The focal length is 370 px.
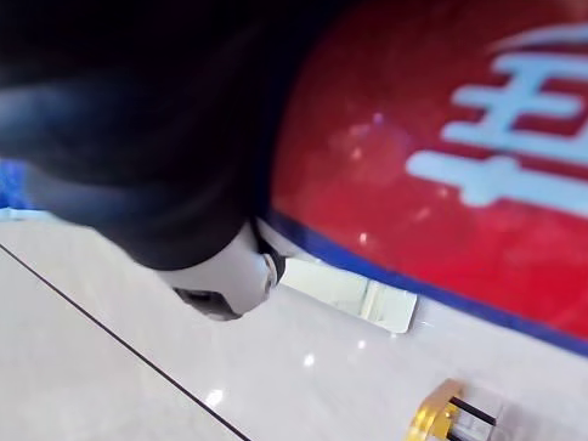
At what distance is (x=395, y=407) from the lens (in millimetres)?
382

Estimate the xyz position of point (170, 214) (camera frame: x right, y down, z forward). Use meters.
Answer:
(-0.023, -0.001, 0.067)

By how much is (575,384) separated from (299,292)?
277mm

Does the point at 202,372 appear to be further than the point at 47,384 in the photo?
No

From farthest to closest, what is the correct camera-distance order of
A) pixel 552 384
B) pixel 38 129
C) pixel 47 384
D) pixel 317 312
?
pixel 47 384 → pixel 317 312 → pixel 552 384 → pixel 38 129

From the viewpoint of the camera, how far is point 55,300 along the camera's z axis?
0.647 m

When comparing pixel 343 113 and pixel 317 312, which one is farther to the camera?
pixel 317 312

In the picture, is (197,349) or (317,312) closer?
(317,312)

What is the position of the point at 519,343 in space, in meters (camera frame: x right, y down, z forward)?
(0.201, 0.110, 0.334)

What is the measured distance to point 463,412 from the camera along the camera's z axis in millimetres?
342

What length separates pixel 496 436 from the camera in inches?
12.96

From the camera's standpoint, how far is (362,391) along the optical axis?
403mm

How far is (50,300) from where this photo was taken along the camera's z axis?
0.653 meters

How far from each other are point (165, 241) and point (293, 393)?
1.406ft

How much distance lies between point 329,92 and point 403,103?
0.014m

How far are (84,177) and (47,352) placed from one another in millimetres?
742

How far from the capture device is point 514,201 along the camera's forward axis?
5.5 cm

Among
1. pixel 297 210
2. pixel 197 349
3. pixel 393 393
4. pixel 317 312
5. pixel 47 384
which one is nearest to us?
pixel 297 210

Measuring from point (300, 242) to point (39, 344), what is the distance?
77.1cm

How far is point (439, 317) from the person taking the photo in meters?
0.374

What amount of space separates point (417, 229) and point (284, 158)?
0.029m

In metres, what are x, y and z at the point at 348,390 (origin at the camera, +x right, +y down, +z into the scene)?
(0.060, 0.191, 0.411)

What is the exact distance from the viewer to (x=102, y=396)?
22.01 inches
